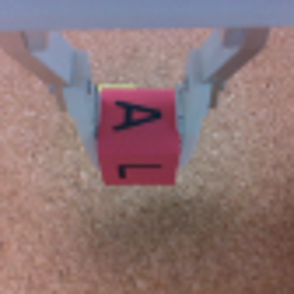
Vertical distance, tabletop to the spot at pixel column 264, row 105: 0.0 centimeters
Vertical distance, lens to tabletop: 22.0 centimeters
